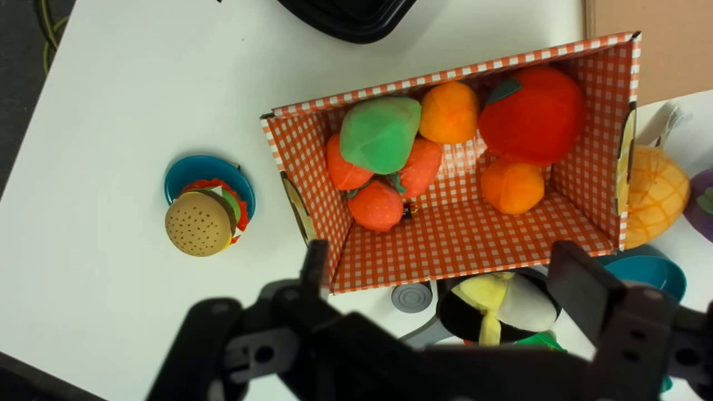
**What's the range from the camera to the spot at (503,135)?**
32.3 cm

**does the camera sit more than 20 cm from the spot at (337,152)**
Yes

**Is the spot at (79,272) nearer to the point the photo was taken from than the spot at (555,196)?**
No

**Depth of the spot at (200,109) from the viewer?**
40.8 cm

**Work out how far the spot at (84,60) is from the camera's viewpoint.**
39.1 cm

**If I'm looking through this camera, how far away is the spot at (184,15)?**
36.8 cm

**Please determine how far apart the spot at (337,152) and the spot at (79,272) are.**
39.0 cm

